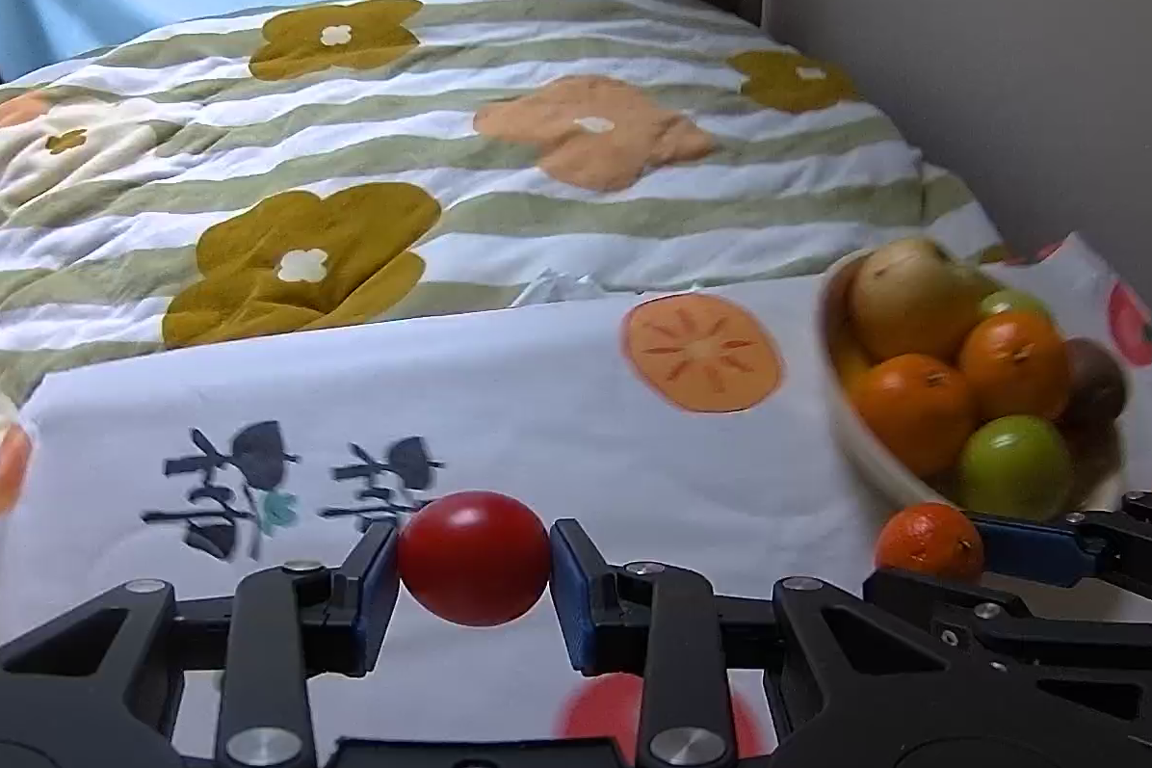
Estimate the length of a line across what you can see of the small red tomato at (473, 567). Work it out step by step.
Physical span ≈ 2.7 cm
Endpoints: (473, 491), (473, 625)
Span in pixels = 625 - 491 = 134 px
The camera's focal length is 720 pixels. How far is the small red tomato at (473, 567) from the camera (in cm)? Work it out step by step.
Depth = focal length · physical span / span in pixels = 720 · 2.7 / 134 = 14.5 cm
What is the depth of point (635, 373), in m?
0.341
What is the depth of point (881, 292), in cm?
31.5
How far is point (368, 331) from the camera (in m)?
0.361
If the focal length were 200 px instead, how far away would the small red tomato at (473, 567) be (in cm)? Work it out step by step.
Depth = focal length · physical span / span in pixels = 200 · 2.7 / 134 = 4.0 cm
